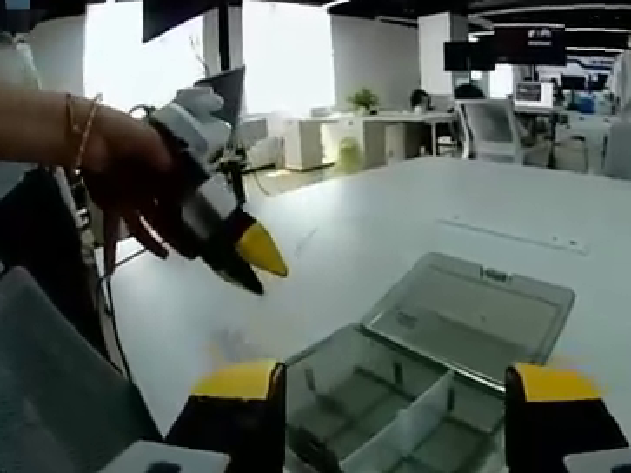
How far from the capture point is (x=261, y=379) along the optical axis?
0.315 feet

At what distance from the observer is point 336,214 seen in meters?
0.772

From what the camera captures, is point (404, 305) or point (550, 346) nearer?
point (550, 346)

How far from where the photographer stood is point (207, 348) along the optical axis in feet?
1.235

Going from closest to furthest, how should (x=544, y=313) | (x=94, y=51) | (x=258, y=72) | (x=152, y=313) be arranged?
(x=544, y=313)
(x=152, y=313)
(x=94, y=51)
(x=258, y=72)

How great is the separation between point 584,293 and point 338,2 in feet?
17.707

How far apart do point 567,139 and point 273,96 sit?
3.707 metres

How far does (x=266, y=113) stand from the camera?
15.378 feet

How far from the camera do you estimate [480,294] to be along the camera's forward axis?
308 mm

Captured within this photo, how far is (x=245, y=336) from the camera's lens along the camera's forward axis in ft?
1.298

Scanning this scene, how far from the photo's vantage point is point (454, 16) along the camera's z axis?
181.12 inches

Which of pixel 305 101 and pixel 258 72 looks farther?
pixel 305 101

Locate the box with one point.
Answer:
[416, 390]

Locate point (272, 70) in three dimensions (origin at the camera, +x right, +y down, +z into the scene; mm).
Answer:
(-652, -2205, 4561)

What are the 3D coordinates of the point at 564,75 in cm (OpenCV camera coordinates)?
(359.9, -236.7, 409.5)

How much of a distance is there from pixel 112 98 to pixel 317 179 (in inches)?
101.74

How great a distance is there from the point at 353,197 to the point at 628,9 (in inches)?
217.89

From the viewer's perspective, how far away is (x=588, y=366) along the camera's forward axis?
255mm
